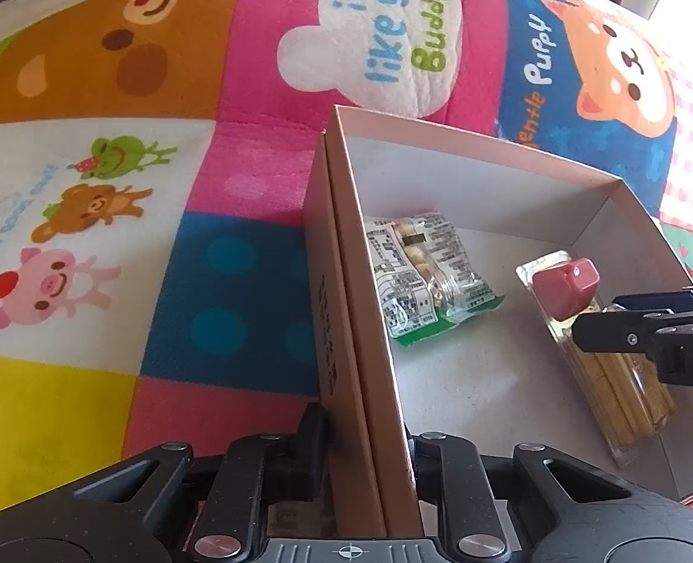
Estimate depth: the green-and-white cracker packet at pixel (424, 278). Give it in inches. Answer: roughly 8.4 inches
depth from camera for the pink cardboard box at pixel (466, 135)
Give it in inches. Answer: roughly 8.5 inches
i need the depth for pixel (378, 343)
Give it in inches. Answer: roughly 4.4 inches
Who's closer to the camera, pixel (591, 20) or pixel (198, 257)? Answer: pixel (198, 257)
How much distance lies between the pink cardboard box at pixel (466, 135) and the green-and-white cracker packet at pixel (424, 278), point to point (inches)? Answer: roughly 3.1 inches
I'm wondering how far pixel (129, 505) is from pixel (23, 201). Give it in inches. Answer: roughly 9.8 inches
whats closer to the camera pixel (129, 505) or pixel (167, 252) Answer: pixel (129, 505)
